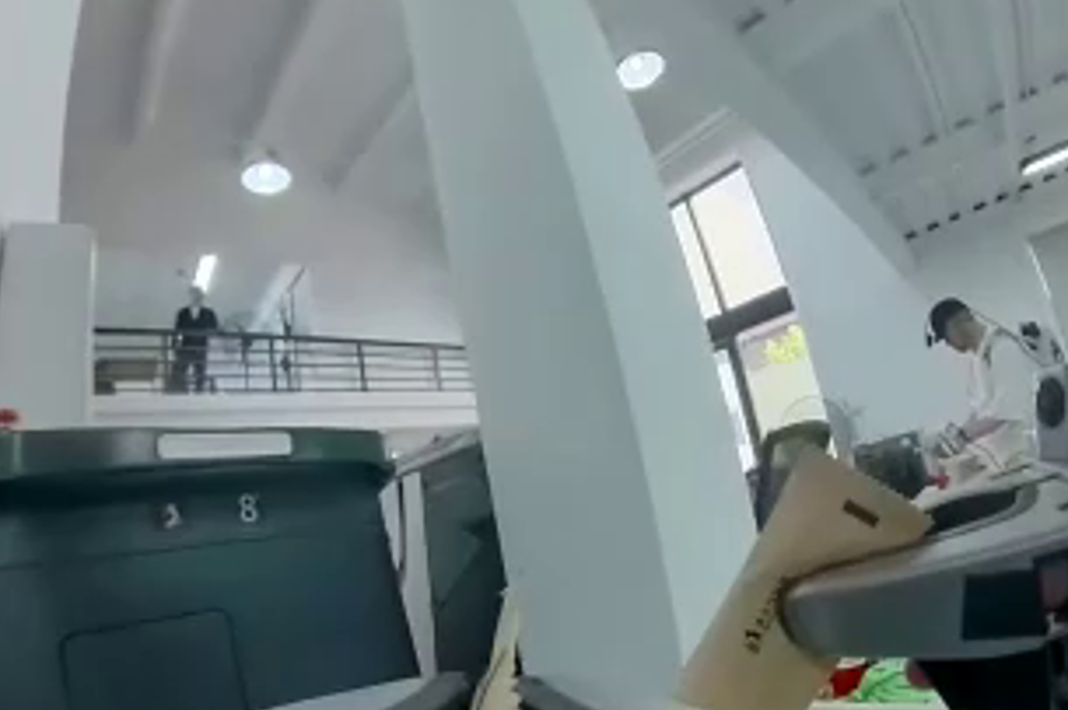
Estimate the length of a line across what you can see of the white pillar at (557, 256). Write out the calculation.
Actual size: about 29.1 cm
Edge pixels: (454, 277), (674, 234)
Size in pixels = sqrt((674 - 454)^2 + (277 - 234)^2) = 224 px
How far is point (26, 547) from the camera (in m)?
0.37
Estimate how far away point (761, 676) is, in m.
0.15
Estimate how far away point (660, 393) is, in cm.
53.2
